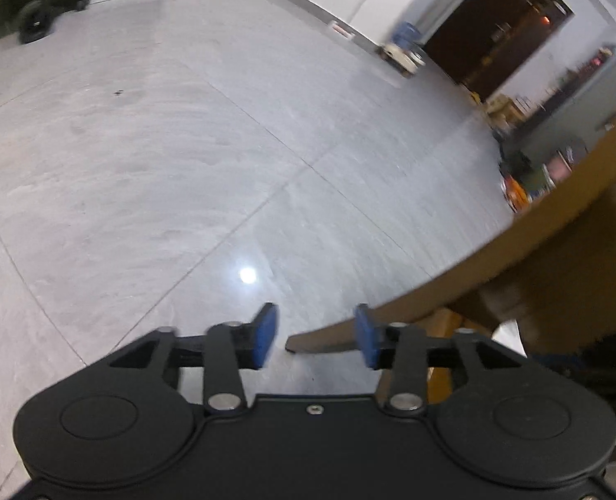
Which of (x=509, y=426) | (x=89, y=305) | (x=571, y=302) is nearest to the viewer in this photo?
(x=509, y=426)

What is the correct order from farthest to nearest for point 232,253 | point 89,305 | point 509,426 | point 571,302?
point 232,253
point 89,305
point 571,302
point 509,426

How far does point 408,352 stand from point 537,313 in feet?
1.106

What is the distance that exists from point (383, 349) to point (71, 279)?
70.0 cm

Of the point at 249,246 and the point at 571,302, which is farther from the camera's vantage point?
the point at 249,246

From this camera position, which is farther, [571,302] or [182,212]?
[182,212]

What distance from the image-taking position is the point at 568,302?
27.3 cm

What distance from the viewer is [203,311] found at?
663 millimetres

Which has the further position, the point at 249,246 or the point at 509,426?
the point at 249,246

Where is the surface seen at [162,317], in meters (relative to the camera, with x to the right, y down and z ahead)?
(-0.313, 0.146, 0.609)

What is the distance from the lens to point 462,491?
1.35 inches

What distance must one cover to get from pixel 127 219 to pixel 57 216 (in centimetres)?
20.1

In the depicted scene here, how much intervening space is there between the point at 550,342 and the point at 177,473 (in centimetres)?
45.6

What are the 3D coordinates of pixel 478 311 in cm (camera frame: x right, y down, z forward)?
(20.4, 7.5, 32.8)

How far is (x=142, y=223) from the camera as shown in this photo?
0.707 m

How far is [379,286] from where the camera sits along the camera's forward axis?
0.954m

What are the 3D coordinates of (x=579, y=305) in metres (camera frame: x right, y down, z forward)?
(0.329, 0.070, 0.267)

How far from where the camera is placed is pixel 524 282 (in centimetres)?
28.8

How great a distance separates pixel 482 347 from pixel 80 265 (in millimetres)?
744

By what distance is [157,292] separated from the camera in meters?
0.634

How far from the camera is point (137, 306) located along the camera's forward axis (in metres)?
0.594

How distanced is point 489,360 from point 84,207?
861mm

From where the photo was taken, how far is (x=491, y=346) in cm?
8.3
